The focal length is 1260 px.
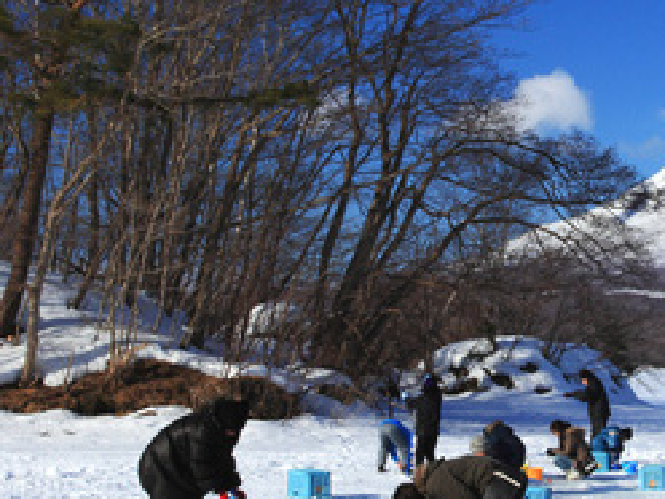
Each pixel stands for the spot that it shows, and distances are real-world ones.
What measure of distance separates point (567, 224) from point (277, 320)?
7.04 metres

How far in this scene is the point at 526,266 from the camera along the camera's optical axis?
33.3 metres

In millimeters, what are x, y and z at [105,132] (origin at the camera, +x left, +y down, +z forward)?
(4226, -2215, 24639)

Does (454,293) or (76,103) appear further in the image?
(454,293)

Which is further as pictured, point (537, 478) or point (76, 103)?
point (76, 103)

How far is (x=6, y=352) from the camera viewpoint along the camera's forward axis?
88.0 ft

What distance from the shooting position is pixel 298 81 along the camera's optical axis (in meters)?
25.1

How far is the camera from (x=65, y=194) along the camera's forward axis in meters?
25.1

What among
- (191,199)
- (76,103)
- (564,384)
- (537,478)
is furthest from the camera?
(564,384)

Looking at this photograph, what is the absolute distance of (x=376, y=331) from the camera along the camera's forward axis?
2994 cm

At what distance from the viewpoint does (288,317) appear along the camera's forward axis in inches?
1104

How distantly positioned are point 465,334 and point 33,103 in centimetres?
1814

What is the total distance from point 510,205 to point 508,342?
7593 millimetres

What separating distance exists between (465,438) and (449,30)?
32.9 feet

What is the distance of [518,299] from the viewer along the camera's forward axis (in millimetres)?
31707

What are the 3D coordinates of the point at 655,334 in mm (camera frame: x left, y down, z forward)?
(-11901, 3141, 45427)

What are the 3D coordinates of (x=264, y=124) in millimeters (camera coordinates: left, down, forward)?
(1463, -2745, 28119)

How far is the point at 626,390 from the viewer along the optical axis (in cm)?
3904

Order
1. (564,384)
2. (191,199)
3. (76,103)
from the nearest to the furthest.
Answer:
(76,103) < (191,199) < (564,384)

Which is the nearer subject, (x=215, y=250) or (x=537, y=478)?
(x=537, y=478)

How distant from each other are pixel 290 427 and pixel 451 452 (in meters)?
3.90

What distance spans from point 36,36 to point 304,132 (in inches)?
298

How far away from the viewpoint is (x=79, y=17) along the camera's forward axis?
24.2 meters
